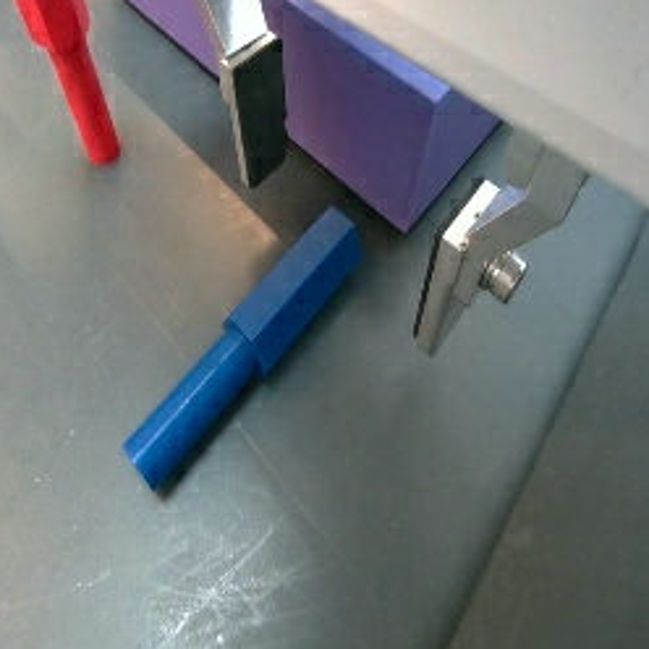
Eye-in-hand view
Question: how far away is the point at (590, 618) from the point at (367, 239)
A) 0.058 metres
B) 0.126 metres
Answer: B

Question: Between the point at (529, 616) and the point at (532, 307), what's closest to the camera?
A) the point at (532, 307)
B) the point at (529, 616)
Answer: B

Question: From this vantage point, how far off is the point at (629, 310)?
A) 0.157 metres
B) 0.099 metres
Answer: A

